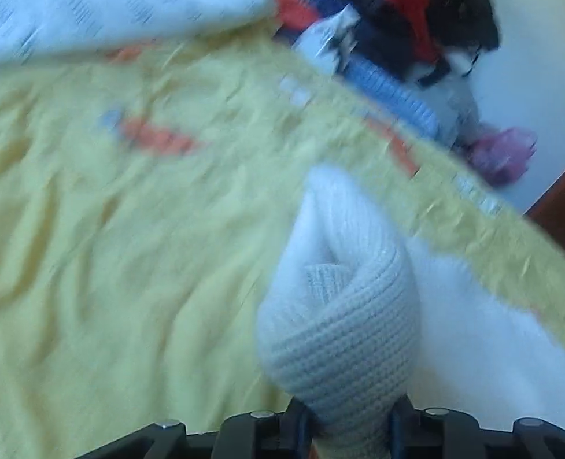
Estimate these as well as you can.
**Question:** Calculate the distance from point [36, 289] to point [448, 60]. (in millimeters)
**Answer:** Best guess: 1909 mm.

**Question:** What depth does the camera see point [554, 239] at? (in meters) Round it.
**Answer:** Maybe 2.15 m.

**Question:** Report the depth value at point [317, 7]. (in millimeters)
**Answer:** Looks like 1443 mm.

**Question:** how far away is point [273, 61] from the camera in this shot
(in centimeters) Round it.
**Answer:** Roughly 58 cm.

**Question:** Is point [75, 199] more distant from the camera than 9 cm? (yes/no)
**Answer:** Yes

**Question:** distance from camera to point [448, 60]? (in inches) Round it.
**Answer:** About 67 in.

